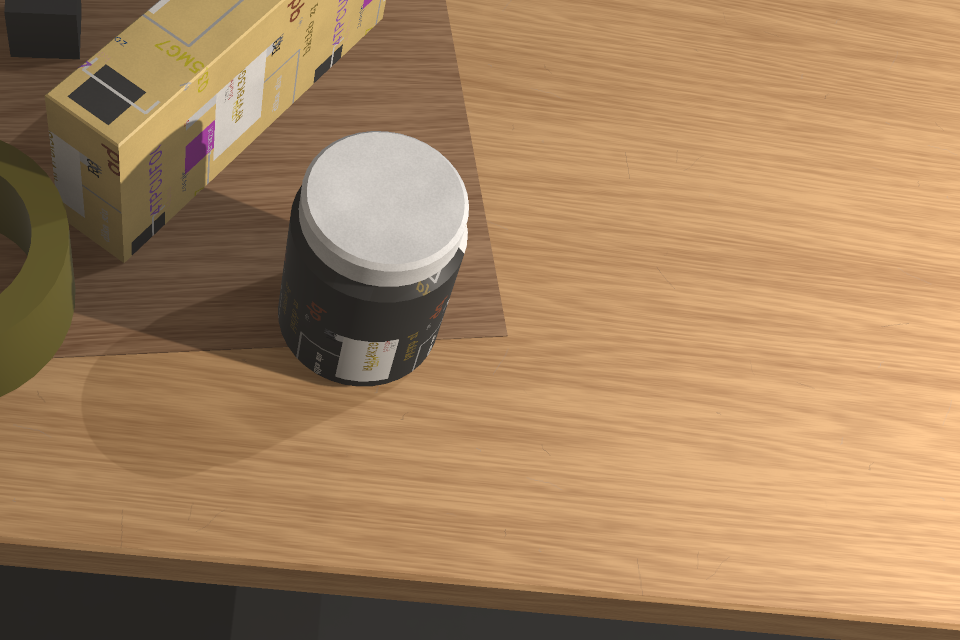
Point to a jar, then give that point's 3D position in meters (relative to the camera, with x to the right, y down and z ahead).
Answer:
(371,257), at (-0.040, -0.023, 0.529)

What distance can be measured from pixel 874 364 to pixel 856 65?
0.595 ft

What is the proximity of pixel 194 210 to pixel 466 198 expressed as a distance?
0.149 metres

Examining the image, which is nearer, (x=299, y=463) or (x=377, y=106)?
(x=299, y=463)

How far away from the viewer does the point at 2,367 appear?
56.0 cm

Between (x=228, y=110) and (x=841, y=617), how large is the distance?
33.6cm

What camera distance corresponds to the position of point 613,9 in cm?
74.7

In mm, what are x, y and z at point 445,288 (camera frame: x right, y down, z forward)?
(-13, -12, 560)

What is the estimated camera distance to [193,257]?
2.054 feet

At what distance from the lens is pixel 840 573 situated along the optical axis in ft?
2.002

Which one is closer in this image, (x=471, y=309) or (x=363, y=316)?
(x=363, y=316)

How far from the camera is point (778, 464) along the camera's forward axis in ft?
2.069

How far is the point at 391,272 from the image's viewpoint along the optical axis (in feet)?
1.740

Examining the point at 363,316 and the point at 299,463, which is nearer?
the point at 363,316

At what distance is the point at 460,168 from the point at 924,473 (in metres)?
0.253

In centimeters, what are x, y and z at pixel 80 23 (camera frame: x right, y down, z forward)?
(-18.7, -13.9, 67.2)

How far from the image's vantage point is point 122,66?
56.4 centimetres

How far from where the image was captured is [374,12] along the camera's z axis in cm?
69.7
